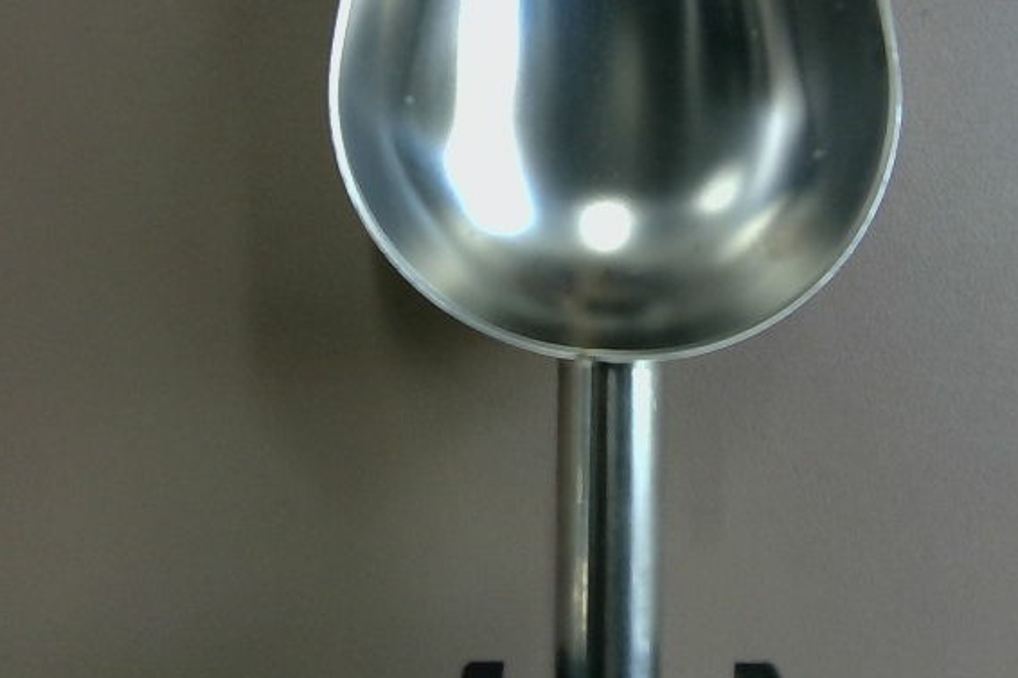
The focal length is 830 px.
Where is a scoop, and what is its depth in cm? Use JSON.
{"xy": [614, 87], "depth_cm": 15.5}
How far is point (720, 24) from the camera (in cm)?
15.5
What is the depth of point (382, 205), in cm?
13.7
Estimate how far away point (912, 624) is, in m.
0.190
